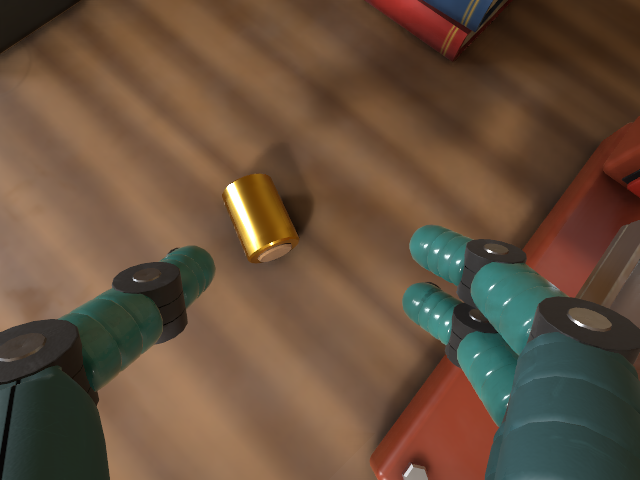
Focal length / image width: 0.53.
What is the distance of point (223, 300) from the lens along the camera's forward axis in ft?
0.764

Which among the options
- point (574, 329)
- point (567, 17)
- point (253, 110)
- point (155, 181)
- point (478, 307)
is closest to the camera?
point (574, 329)

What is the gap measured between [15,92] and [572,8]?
1.578 feet

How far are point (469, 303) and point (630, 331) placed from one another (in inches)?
1.54

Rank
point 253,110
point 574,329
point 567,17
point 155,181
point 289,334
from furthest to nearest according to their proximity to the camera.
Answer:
point 567,17 → point 253,110 → point 155,181 → point 289,334 → point 574,329

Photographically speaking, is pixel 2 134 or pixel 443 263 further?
pixel 2 134

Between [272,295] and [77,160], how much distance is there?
0.177 metres

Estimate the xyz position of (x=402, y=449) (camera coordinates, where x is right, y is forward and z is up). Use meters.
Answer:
(0.044, 0.185, -0.111)

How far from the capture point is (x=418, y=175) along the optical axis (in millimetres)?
265

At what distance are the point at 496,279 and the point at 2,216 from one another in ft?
1.013

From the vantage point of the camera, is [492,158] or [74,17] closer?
[492,158]

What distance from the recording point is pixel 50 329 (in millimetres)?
78

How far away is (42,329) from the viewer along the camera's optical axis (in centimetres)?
7.8

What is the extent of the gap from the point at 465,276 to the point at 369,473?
0.546 feet

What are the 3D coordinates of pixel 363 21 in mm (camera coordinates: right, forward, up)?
(38, 306, 191)

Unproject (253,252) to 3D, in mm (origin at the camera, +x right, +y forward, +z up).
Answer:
(-40, 211, -8)

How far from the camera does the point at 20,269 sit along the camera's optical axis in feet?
0.765

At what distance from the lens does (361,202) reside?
0.257 metres

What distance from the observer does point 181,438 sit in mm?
209

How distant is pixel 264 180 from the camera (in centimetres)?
22.4

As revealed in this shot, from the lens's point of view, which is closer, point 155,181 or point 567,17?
point 155,181

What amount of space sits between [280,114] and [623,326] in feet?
0.834

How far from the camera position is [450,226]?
254 mm
